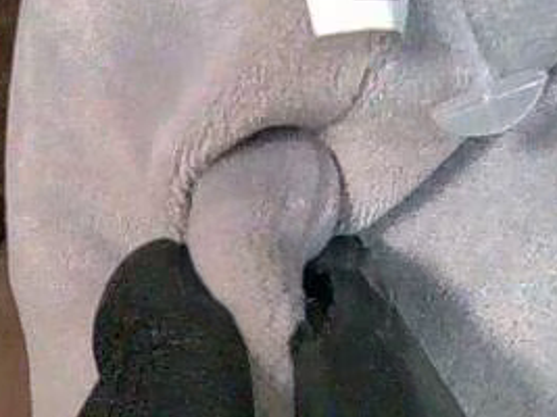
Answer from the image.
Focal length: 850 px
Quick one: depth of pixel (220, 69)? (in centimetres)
10
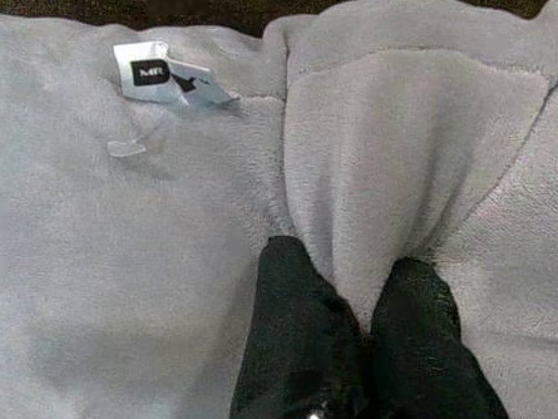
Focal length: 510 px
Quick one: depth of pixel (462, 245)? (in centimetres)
9
